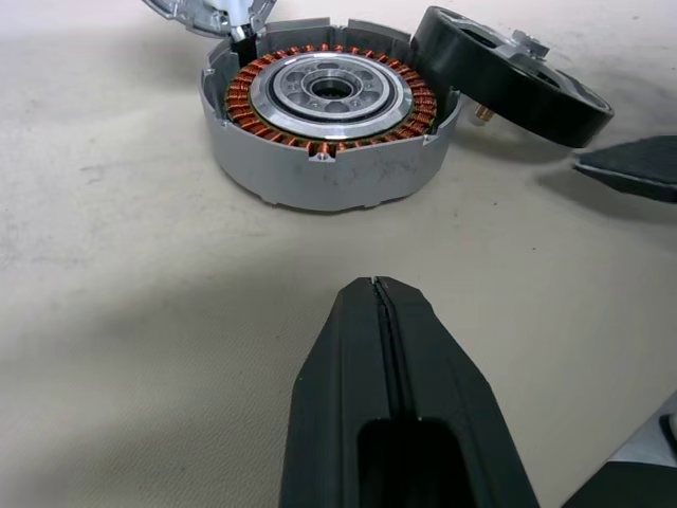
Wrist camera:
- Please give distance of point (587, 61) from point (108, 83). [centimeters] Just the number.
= 24.4
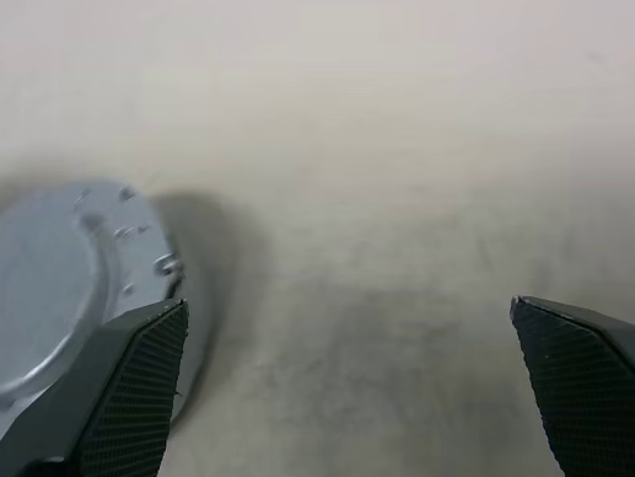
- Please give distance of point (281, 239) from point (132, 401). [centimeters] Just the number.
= 11.0
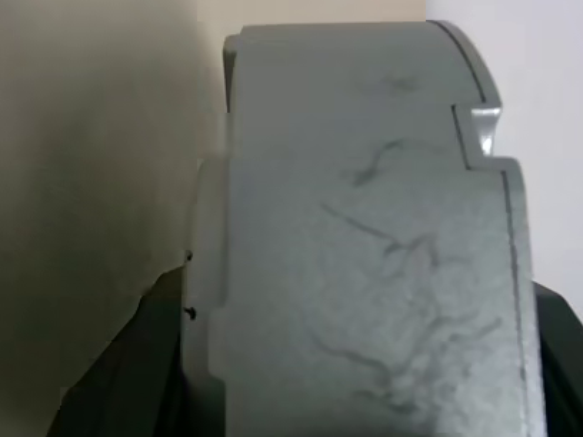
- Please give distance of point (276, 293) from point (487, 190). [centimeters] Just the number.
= 2.6
